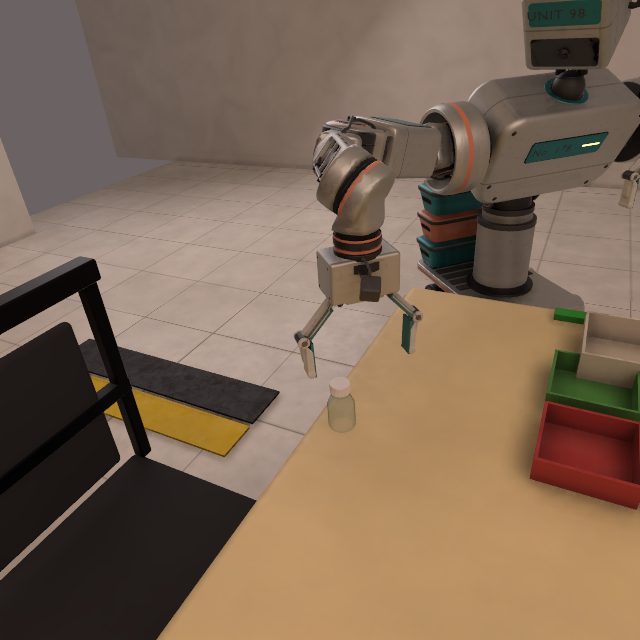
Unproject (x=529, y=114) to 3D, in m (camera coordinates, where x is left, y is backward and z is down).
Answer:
(-0.455, -1.113, -0.447)

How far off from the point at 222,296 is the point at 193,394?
34.47 inches

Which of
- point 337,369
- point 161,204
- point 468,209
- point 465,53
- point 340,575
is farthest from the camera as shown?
point 161,204

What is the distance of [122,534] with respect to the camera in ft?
3.316

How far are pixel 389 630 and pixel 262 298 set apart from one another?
2.328 meters

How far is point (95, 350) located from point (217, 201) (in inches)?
88.99

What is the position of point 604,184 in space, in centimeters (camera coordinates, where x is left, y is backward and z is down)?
(-220.3, -396.3, -104.9)

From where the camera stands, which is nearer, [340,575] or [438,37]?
[340,575]

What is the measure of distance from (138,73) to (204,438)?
492.2cm

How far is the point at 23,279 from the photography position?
3.244 m

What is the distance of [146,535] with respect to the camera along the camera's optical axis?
100.5 cm

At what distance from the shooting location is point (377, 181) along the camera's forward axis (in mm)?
583

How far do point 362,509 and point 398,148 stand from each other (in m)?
0.664

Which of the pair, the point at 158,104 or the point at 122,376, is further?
the point at 158,104

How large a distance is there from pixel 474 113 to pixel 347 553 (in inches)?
36.66

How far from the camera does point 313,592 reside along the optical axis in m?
0.593

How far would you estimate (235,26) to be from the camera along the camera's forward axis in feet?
15.390

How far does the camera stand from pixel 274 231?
3.664 meters

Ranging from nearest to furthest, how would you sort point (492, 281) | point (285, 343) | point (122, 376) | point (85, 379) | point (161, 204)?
point (85, 379)
point (122, 376)
point (492, 281)
point (285, 343)
point (161, 204)

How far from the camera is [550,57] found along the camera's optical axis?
1.094 meters

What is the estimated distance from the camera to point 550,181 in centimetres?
130.5

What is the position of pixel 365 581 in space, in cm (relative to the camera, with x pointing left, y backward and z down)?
(-5.3, -60.0, 30.7)
